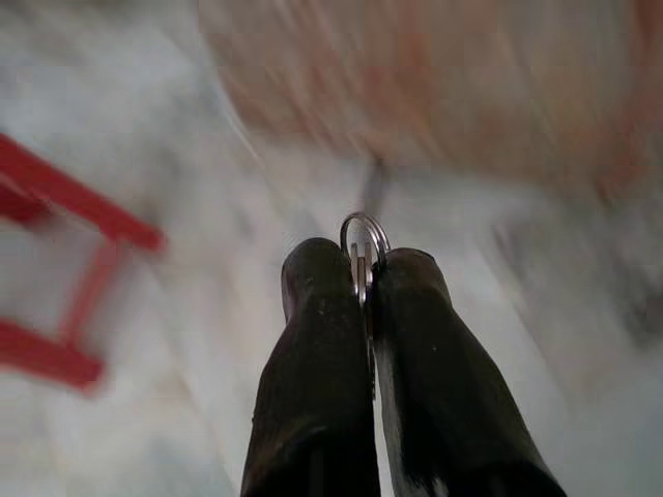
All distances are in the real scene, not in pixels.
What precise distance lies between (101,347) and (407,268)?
89.6 centimetres

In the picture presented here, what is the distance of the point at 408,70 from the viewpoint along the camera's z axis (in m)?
0.438

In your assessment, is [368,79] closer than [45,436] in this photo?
Yes

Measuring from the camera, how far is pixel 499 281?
2.481 feet

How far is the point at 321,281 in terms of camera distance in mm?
79

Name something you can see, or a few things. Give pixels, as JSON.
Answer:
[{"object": "silver key ring", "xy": [366, 249]}]

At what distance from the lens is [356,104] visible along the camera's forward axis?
503mm

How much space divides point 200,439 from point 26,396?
0.383 meters

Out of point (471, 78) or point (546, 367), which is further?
point (546, 367)

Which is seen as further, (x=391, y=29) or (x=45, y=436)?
(x=45, y=436)

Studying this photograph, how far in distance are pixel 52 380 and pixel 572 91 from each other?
2.715 ft

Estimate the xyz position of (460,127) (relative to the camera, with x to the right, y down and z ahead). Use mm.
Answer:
(139, -143, 475)

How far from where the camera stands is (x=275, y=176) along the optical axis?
913 millimetres

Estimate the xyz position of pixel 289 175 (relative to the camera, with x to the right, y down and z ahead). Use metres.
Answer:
(-0.107, -0.169, 0.908)

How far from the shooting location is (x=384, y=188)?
2.810 ft

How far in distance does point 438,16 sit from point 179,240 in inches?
27.19

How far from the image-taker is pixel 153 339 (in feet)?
2.638

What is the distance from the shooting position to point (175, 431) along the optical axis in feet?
2.405
